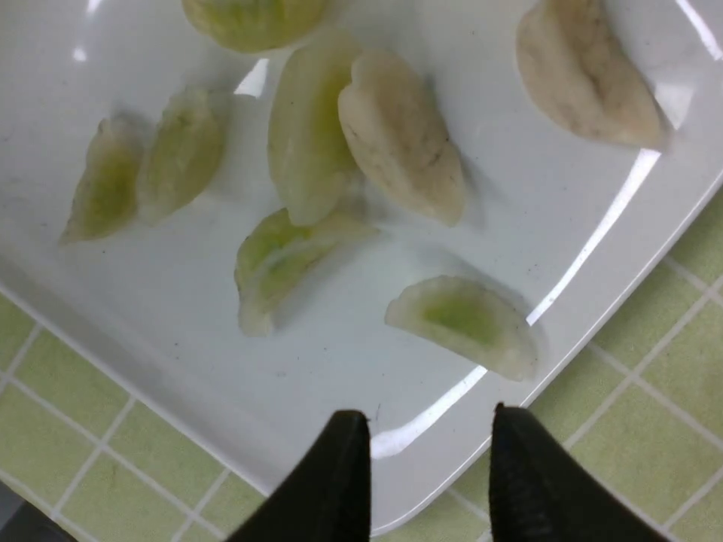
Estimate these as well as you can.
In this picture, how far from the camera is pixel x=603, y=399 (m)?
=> 0.244 metres.
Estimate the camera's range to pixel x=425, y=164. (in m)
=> 0.222 metres.
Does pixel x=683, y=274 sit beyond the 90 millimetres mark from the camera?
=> Yes.
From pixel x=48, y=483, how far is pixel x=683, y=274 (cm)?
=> 26.8 centimetres.
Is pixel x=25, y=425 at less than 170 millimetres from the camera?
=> No.
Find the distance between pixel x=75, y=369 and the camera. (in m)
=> 0.287 metres.
